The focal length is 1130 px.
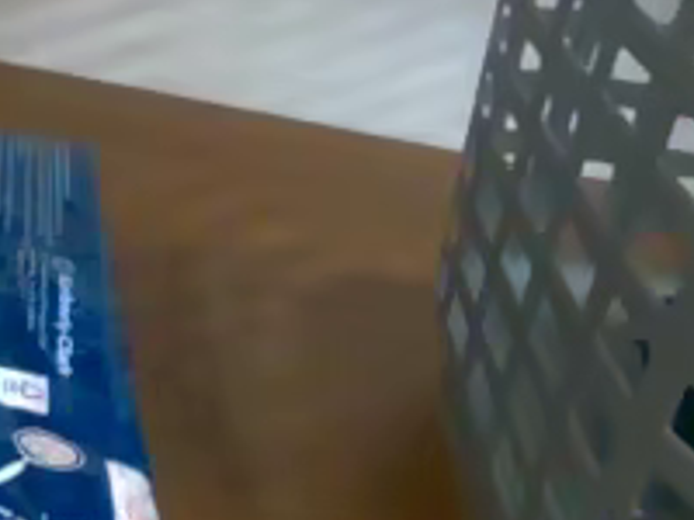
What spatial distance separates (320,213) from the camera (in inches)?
21.69

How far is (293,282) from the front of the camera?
1.613ft

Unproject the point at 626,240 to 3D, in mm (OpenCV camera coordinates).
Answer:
(59, -5, 276)

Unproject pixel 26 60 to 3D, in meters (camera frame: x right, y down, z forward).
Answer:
(-0.179, -0.113, 0.613)

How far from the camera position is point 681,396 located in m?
0.252

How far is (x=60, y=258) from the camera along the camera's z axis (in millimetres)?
323

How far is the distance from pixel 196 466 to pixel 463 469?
9.3 centimetres

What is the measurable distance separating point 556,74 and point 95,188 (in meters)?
0.144

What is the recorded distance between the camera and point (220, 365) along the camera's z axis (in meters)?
0.426

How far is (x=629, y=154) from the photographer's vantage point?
275mm

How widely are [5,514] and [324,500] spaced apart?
0.536ft

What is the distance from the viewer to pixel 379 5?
61.2cm

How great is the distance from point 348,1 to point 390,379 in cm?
24.1

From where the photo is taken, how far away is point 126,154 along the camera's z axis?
552 mm

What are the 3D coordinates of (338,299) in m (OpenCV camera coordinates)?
(-0.006, 0.016, 0.491)

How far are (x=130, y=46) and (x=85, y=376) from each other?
0.364 meters

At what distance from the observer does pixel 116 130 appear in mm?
572
